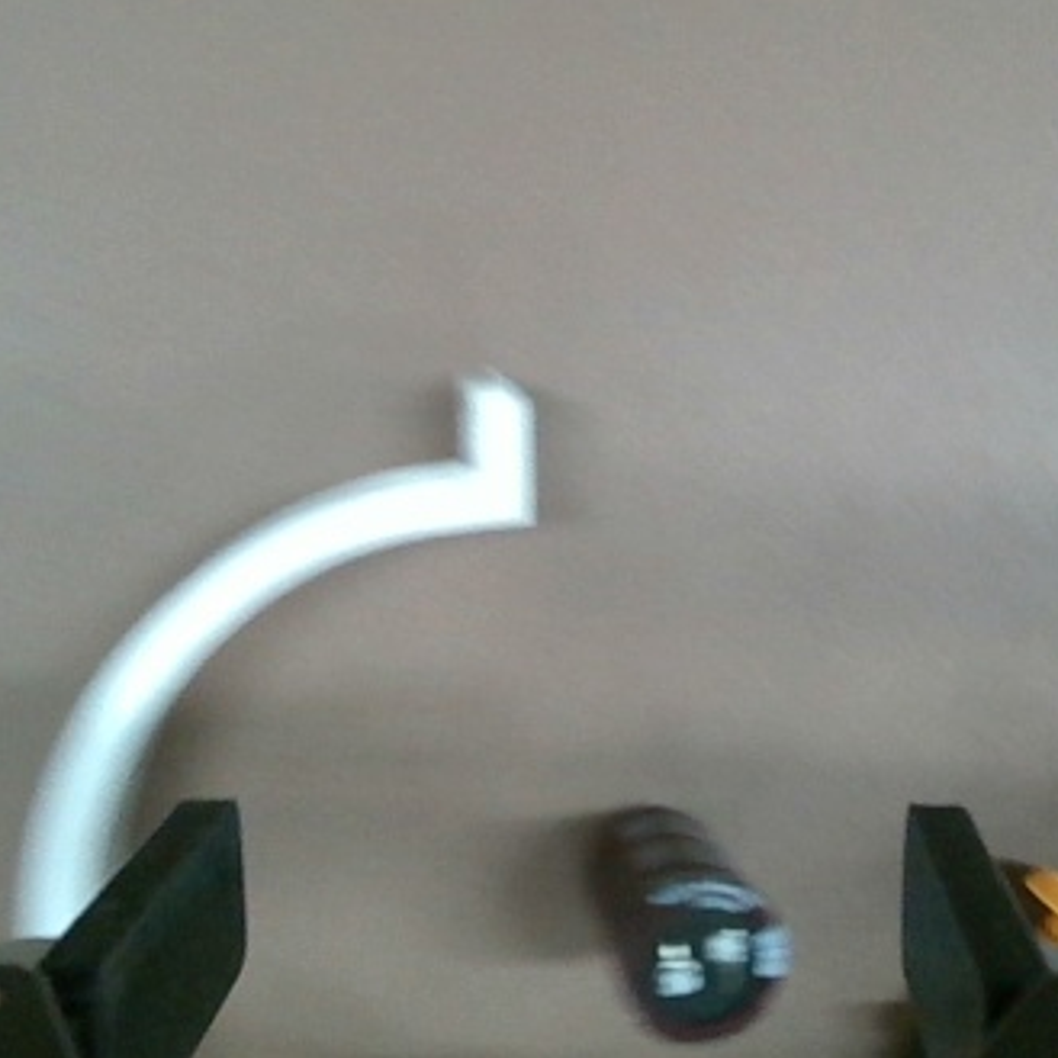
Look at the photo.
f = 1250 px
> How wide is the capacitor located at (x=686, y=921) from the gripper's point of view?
0.025 metres.
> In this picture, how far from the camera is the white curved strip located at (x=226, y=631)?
0.227 metres.
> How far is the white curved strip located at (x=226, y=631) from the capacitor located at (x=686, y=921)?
0.097 metres.
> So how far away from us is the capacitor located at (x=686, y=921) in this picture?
0.208 metres.
